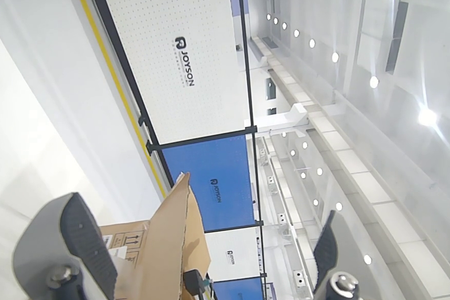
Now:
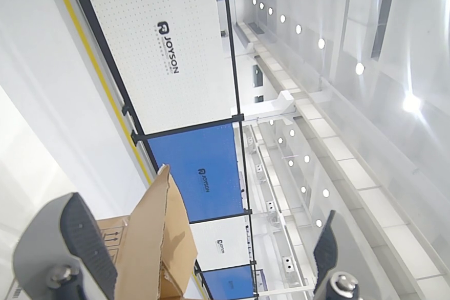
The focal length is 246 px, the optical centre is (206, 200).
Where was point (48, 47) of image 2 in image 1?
[71, 60]
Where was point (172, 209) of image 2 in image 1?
[189, 215]
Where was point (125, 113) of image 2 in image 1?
[141, 123]
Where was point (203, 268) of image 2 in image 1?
[213, 278]
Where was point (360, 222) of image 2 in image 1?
[375, 237]
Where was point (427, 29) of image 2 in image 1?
[443, 43]
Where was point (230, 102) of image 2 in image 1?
[244, 114]
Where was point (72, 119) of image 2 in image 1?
[91, 128]
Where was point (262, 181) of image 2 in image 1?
[274, 193]
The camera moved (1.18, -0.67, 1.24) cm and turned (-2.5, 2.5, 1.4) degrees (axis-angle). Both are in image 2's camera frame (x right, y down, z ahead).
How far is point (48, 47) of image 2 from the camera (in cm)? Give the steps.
In image 1: (71, 60)
Lens distortion: too large to triangulate
Depth by eye ≈ 143.1 cm
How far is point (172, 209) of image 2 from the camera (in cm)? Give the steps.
In image 1: (189, 215)
Lens distortion: small
With the camera's turn undone = (189, 215) rotated by (2.5, -2.5, -1.4) degrees = (178, 205)
Shift in x = 178 − 172 = 6 px, too small to triangulate
Depth by eye ≈ 48.9 cm
